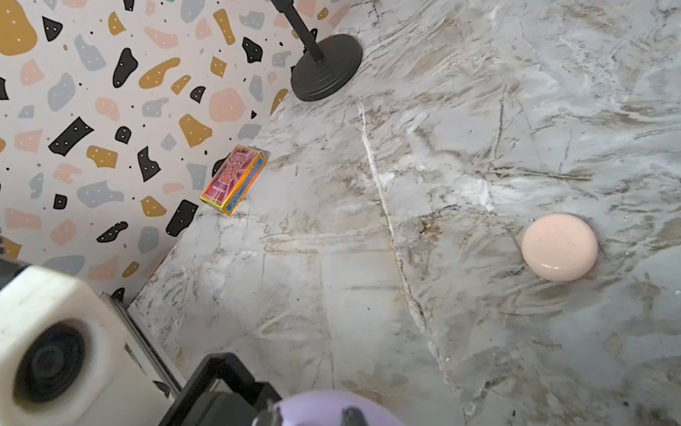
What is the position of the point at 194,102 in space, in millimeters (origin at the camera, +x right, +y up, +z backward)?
(-222, 157, -652)

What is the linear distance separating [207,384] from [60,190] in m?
0.504

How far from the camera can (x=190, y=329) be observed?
51.3cm

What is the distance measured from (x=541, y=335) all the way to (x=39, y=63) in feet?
1.944

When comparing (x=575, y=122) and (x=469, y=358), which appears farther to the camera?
(x=575, y=122)

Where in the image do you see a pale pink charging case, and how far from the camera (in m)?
[559,247], 0.341 m

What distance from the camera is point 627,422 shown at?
0.290 metres

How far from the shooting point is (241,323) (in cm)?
47.9

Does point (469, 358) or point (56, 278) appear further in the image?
point (469, 358)

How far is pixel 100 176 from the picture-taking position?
0.592 m

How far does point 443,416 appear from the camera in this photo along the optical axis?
0.340m

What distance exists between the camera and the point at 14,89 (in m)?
0.502

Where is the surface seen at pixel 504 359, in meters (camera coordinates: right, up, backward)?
(0.116, -0.097, -0.340)

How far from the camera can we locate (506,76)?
0.477m

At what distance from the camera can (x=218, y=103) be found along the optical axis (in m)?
0.680

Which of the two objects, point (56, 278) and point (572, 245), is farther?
point (572, 245)

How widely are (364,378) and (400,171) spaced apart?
0.199 m

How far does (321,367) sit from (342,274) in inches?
3.33
